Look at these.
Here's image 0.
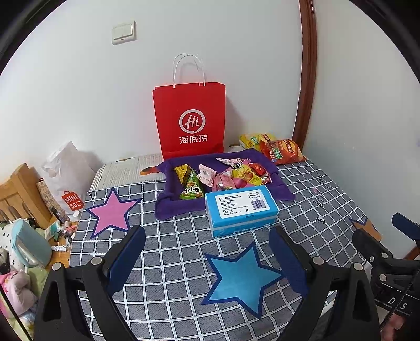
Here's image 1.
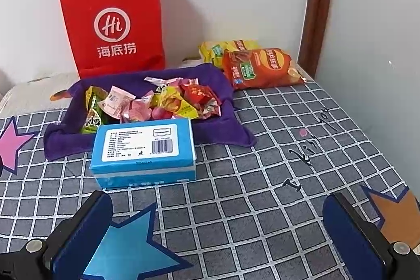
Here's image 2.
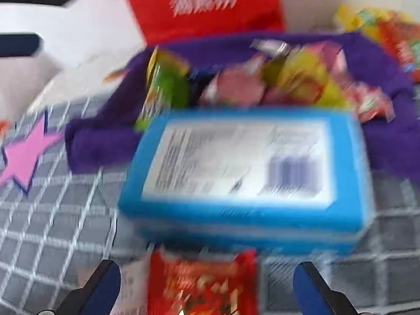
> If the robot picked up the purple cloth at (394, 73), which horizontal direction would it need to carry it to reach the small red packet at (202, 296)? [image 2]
Left
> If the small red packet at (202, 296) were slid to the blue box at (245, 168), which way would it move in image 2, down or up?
Up
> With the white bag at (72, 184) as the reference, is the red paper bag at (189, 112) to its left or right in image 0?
Right
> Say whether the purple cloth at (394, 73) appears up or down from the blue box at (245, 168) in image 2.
Up
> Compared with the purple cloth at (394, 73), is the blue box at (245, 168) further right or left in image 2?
Left
